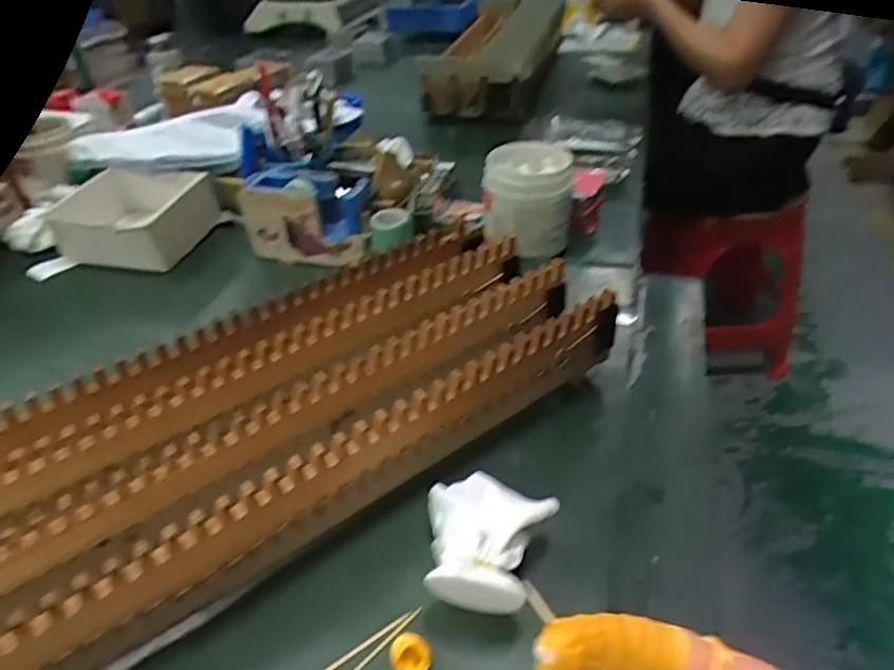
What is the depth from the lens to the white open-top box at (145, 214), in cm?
69.8
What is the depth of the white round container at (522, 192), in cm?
67.8
